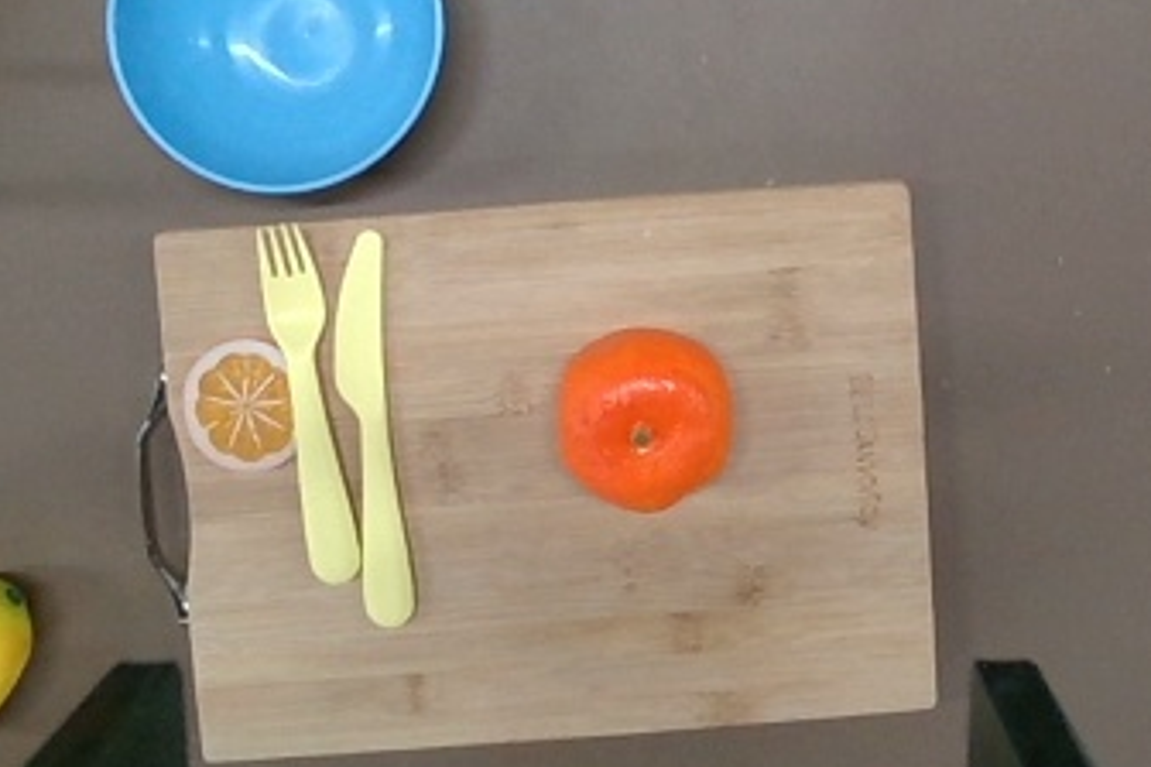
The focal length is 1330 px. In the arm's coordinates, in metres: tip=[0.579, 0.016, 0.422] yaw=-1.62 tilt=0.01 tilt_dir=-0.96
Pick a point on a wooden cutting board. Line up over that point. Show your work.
Wooden cutting board: pixel (765, 600)
Going straight down, the gripper lands at: (636, 254)
Gap right in the image ≈ 0.054 m
Gap up in the image ≈ -0.156 m
Image right, in the arm's axes = (cos(yaw), sin(yaw)) = (cos(-1.62), sin(-1.62)) = (-0.049, -0.999)
Image up, in the arm's axes = (-sin(yaw), cos(yaw)) = (0.999, -0.049)
Move = gap right × image right + gap up × image up = 0.054 × (-0.049, -0.999) + (-0.156) × (0.999, -0.049) = (-0.158, -0.046) m
New position = tip + move = (0.579, 0.016) + (-0.158, -0.046) = (0.421, -0.030) m
Length of the move = √((-0.158)² + (-0.046)²) = 0.165 m
Lined up before the move (within 0.02 m)? 0.165 ≥ 0.02, so no
